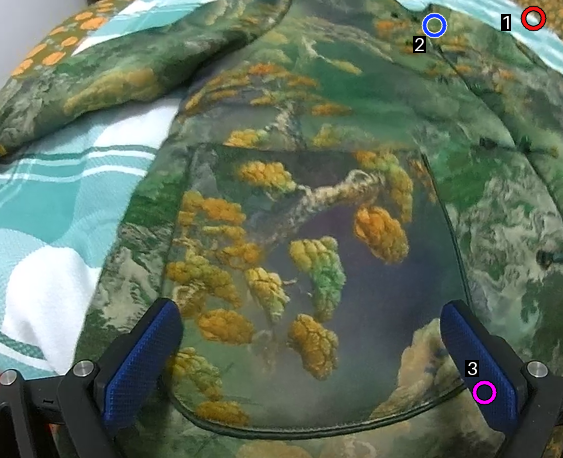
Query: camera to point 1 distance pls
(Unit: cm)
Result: about 69.8 cm
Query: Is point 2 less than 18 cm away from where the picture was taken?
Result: no
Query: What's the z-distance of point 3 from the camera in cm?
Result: about 6.7 cm
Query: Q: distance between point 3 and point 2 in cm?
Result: about 45.1 cm
